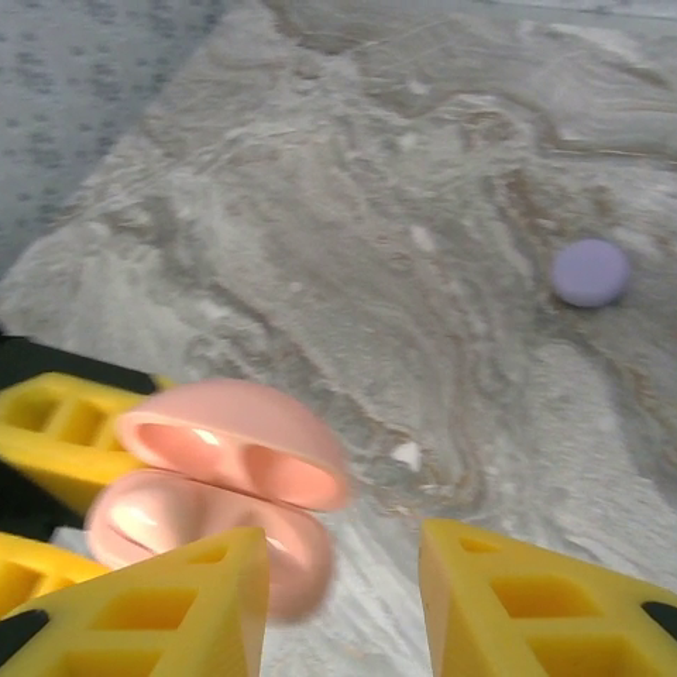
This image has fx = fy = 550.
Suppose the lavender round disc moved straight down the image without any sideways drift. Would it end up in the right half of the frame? yes
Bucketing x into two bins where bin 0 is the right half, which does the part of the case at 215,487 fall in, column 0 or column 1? column 1
